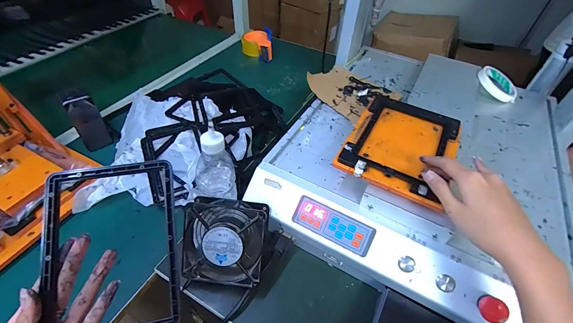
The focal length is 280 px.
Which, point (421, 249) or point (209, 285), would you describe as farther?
point (209, 285)

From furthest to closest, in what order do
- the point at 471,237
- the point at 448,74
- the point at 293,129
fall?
the point at 448,74, the point at 293,129, the point at 471,237

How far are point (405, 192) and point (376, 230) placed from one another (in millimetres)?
67

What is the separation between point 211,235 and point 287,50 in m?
0.747

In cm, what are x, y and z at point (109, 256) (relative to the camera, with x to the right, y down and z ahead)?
(-17.6, 9.5, 27.7)

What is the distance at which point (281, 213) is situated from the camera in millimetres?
432

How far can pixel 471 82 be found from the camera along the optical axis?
609mm

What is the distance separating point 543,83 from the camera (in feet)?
2.130

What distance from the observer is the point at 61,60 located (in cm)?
96.2

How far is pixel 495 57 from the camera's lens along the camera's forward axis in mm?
1397

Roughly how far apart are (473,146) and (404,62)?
0.356 metres

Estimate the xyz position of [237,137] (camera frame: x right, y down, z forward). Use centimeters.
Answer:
(-11.0, -5.4, 62.3)

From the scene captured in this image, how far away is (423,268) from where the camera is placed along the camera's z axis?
0.366 m

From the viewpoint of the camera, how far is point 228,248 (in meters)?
0.407

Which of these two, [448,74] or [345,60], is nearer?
[448,74]

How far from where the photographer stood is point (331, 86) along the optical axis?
23.70 inches

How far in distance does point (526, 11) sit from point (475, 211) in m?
2.032

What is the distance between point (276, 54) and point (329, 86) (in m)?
0.438

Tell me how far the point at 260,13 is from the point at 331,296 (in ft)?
7.295

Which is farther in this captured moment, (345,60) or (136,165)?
(345,60)

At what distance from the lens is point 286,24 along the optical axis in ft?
6.664

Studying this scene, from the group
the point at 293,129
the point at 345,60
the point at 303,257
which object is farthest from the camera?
the point at 345,60

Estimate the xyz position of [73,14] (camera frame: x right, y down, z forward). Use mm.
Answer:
(-888, -612, 1160)
